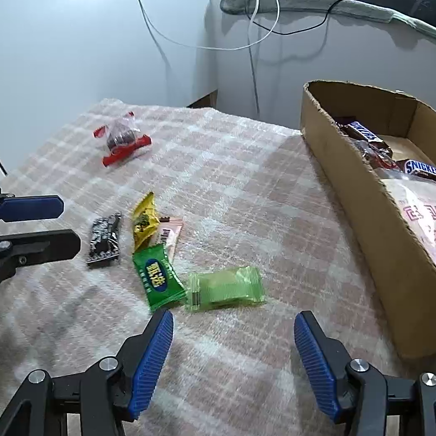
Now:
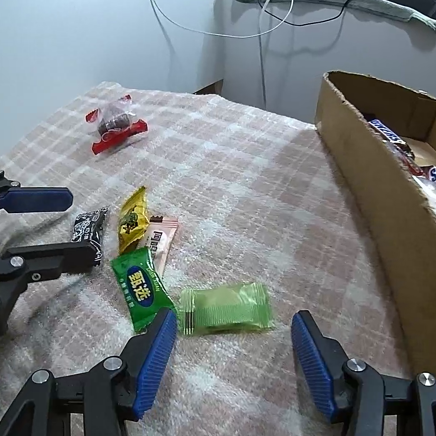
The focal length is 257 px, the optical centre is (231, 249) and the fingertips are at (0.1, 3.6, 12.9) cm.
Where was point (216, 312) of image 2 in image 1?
[218, 290]
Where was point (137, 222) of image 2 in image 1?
[148, 222]
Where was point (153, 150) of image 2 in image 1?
[158, 161]
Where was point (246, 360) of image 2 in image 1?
[244, 329]
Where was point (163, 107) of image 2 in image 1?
[164, 122]
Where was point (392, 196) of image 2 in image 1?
[362, 192]
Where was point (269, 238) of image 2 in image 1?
[261, 230]
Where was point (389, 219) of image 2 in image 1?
[361, 211]
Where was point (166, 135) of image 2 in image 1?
[168, 147]
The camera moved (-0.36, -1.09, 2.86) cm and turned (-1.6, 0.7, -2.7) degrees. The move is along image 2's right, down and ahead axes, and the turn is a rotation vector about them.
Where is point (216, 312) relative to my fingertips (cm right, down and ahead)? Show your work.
In image 1: (218, 290)
Lens distortion: small
Without the rotation = (218, 290) rotated by (1.6, -0.7, 2.7) degrees = (213, 282)
Disparity in y = 282 - 312 = -30 px
Pixels from centre = 282 - 249 = 33 px
Depth = (focal length × move down - pixels from centre × move ahead) / disparity = (257 × (-1.09) - 33 × 2.86) / (-30) = (-280.13 - 94.38) / (-30) = -374.51 / (-30) = 12.5 cm
Right of the camera = (x - centre x) × depth / focal length = (216 - 231) × 12.5 / 257 = -0.7 cm
Down from the camera = (y - centre y) × depth / focal length = (312 - 249) × 12.5 / 257 = 3.1 cm
From the fingertips = (right, down, depth) - fingertips = (-0.7, 3.1, 12.5) - (0.1, 3.6, 12.9) = (-0.8, -0.5, -0.4) cm
If I closed now, would that point be between the fingertips? yes
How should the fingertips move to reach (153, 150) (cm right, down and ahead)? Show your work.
In image 1: (158, 161)
Lens distortion: too large to triangulate
Depth by eye ≈ 20.5 cm
Right of the camera ≈ -6.8 cm
Down from the camera ≈ -8.6 cm
From the fingertips = (right, down, depth) - fingertips = (-6.8, -8.6, 20.5) - (0.1, 3.6, 12.9) = (-6.9, -12.2, 7.6) cm
If I closed now, would that point be between the fingertips? no
